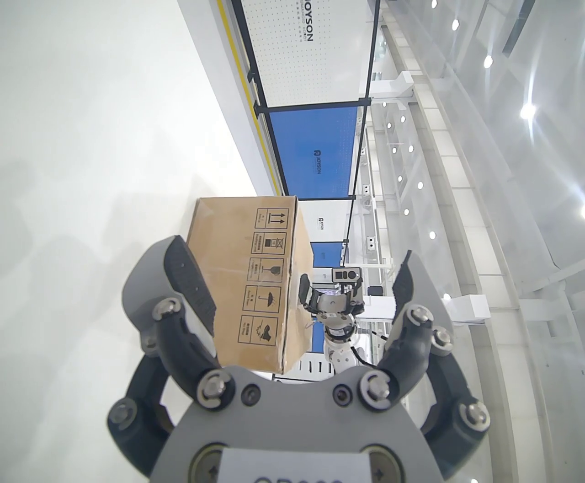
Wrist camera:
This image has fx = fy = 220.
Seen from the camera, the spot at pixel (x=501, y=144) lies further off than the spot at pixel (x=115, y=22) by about 14.7 feet.
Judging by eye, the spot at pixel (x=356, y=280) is 1.6 feet from the camera.
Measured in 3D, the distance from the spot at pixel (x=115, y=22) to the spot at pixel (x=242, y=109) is 6.8 feet.
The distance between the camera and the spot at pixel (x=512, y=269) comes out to 15.5 feet.
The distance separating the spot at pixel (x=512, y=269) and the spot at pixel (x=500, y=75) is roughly 14.5 feet.
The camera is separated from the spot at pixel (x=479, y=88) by 16.5 feet.
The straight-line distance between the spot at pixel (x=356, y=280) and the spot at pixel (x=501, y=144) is 21.6 feet.
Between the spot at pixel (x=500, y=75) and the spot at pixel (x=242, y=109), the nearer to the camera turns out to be the spot at pixel (x=242, y=109).
